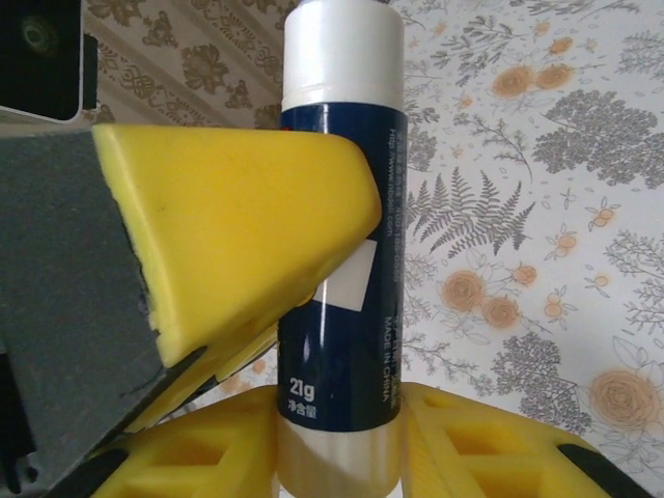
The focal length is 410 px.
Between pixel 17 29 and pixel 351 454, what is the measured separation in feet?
0.411

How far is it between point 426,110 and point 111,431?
0.504m

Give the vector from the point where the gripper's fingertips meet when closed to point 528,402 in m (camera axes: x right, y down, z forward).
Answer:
(0.154, 0.087, 0.228)

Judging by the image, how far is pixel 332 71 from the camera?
0.223 ft

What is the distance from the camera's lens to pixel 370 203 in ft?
0.209

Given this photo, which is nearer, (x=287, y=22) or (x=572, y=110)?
(x=287, y=22)

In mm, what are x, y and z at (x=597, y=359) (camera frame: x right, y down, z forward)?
(199, 84, 304)

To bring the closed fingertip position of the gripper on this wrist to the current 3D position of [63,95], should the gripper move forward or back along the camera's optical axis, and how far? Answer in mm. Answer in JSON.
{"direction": "forward", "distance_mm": 19}

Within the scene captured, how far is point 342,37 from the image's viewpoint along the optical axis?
0.068 meters

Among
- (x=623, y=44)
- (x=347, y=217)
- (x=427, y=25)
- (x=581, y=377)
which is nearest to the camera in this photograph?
(x=347, y=217)

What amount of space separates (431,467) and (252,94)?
65.0 centimetres

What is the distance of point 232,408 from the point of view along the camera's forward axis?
7.7 centimetres

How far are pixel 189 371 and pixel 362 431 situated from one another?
0.031 m

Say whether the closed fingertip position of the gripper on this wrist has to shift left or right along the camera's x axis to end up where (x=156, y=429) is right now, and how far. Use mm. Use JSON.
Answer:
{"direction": "left", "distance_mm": 32}

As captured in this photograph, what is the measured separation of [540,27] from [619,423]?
40.3cm

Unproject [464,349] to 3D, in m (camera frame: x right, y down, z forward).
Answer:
(0.117, 0.091, 0.367)

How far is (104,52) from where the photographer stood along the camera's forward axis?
0.494 m

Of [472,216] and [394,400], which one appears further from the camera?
[472,216]

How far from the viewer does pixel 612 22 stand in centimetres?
39.6

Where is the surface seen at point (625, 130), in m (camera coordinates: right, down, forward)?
(0.255, -0.104, 0.352)

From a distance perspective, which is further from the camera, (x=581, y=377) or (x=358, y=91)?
(x=581, y=377)

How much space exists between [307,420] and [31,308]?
4.7cm

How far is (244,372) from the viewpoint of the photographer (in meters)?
0.524

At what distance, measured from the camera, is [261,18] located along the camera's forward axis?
1.953 ft

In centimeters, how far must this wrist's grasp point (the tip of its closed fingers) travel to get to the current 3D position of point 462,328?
30.8

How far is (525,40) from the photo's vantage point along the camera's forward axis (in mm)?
449

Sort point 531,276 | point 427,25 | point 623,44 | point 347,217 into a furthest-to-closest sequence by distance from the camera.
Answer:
point 427,25 → point 623,44 → point 531,276 → point 347,217
